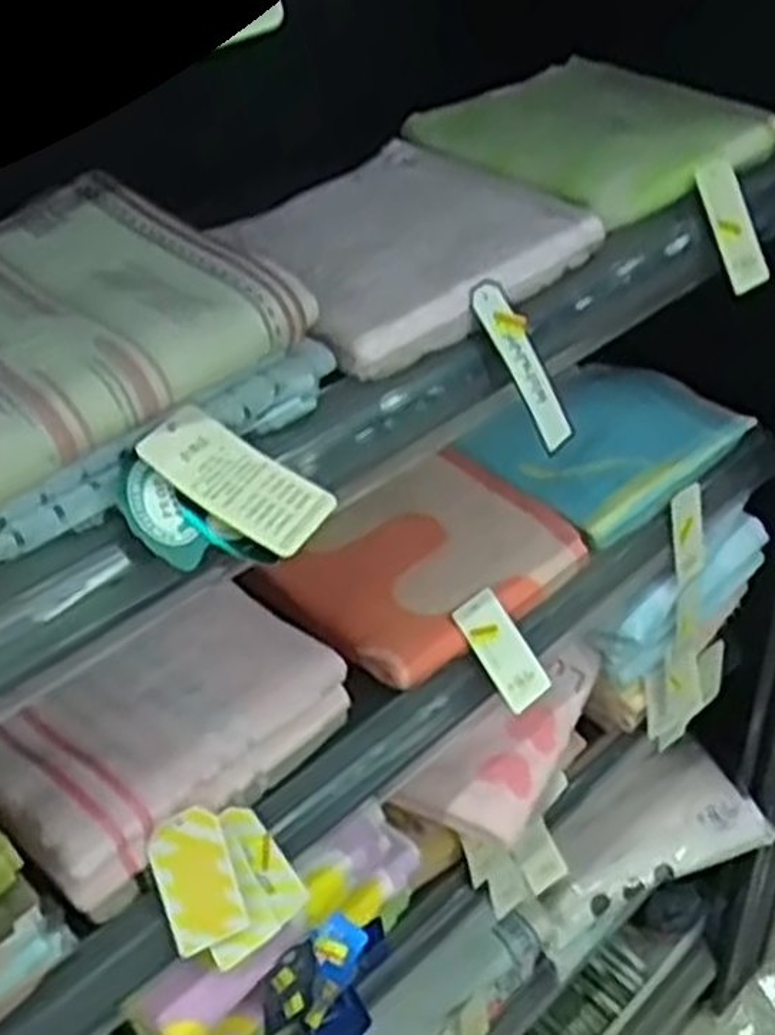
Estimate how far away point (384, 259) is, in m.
0.59
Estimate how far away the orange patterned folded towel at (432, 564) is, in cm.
76.4
